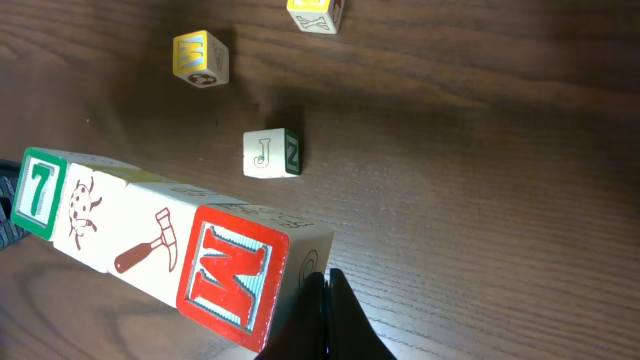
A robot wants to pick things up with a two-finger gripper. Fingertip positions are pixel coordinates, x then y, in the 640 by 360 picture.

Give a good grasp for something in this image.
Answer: [[231, 158], [329, 154]]

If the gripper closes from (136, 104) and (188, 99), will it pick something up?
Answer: No

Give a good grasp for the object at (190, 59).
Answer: [[214, 112], [225, 18]]

